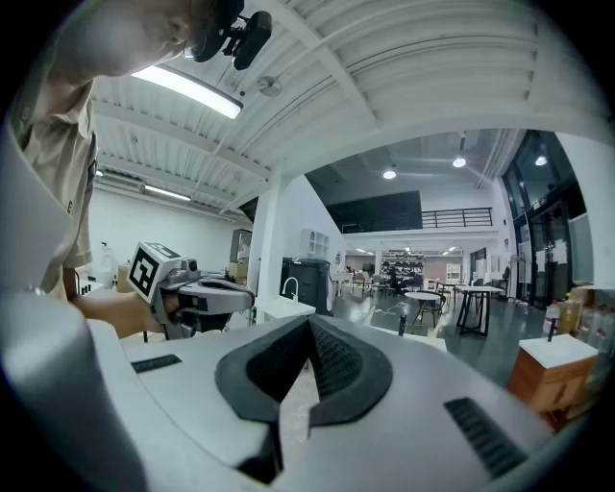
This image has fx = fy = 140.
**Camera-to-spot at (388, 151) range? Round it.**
Maybe 541 cm.

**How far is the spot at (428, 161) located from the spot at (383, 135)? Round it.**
About 661 cm apart.

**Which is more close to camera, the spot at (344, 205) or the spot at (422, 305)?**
The spot at (422, 305), by the look of it.

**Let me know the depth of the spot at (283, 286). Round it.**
Around 230 cm.

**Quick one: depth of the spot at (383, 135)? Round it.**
I'd say 120 cm.

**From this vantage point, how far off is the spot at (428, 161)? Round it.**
It's 504 cm away.

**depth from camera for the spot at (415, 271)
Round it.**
Depth: 549 cm.

